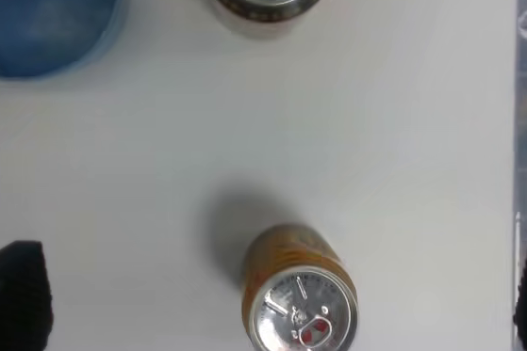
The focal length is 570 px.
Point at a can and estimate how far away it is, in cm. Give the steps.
Pixel: (300, 298)
Endpoints: (243, 293), (355, 293)
Size in the image = 355 - 243 = 112 px
Actual size ~ 6.1 cm
Depth = focal length * actual size / size in the image = 570 * 6.1 / 112 = 31.0 cm
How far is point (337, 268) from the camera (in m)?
0.308
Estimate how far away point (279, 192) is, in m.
0.385
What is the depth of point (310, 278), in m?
0.302
